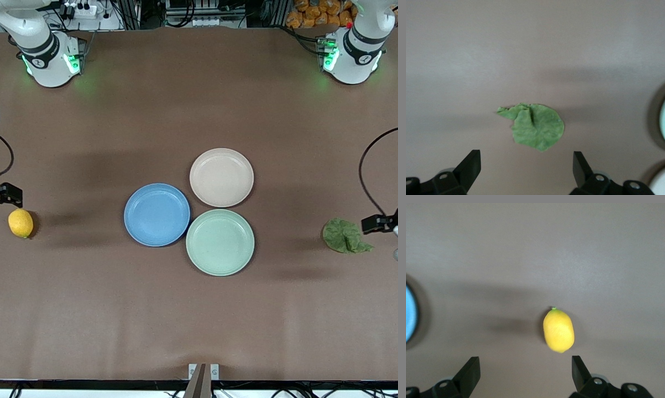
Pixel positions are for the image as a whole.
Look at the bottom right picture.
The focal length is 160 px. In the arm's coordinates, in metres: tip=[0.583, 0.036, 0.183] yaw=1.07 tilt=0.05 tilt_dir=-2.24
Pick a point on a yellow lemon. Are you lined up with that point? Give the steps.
Yellow lemon: pixel (559, 331)
Spot straight below the gripper: (535, 319)
Offset right in the picture ≈ 0.046 m
Offset up in the picture ≈ -0.008 m
Picture right, in the arm's axes = (cos(yaw), sin(yaw)) = (cos(1.07), sin(1.07)) = (0.480, 0.877)
Picture up, in the arm's axes = (-sin(yaw), cos(yaw)) = (-0.877, 0.480)
Move = offset right * picture right + offset up * picture up = 0.046 * (0.480, 0.877) + (-0.008) * (-0.877, 0.480) = (0.029, 0.037) m
New position = tip + move = (0.583, 0.036) + (0.029, 0.037) = (0.612, 0.073) m
Distance to move = sqrt(0.029^2 + 0.037^2) = 0.047 m
Lined up (within 0.02 m)? 0.047 >= 0.02, so no
